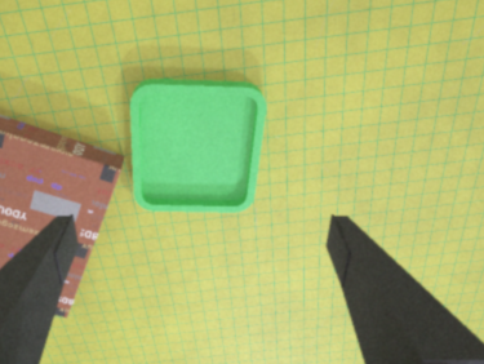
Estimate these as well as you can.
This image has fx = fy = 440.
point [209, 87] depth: 269 millimetres
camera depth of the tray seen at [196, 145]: 299 millimetres
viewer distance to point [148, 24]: 256 millimetres
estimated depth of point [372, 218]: 355 millimetres
